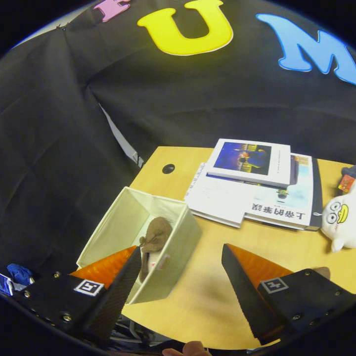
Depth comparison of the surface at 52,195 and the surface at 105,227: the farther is the surface at 52,195.
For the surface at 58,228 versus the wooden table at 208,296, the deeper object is the surface at 58,228.
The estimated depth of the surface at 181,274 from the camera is 348 mm.
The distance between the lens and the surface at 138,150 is 1040 mm.
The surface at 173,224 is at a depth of 455 mm.
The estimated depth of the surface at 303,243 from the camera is 284 mm.
